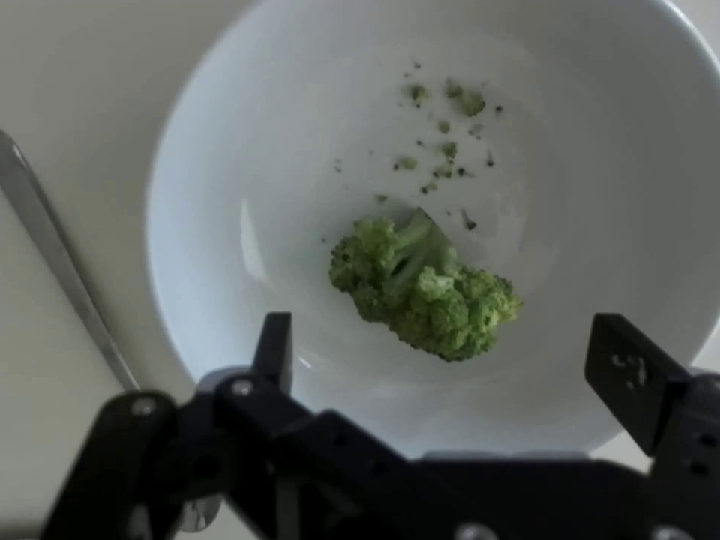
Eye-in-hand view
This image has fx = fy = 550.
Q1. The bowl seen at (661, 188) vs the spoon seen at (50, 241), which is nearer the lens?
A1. The bowl.

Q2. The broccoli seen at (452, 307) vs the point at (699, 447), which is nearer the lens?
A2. The point at (699, 447).

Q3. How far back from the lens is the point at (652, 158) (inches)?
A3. 7.1 in.

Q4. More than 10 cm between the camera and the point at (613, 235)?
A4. Yes.

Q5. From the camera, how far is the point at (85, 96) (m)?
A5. 0.197 m.

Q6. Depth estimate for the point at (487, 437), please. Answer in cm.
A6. 22.6 cm.

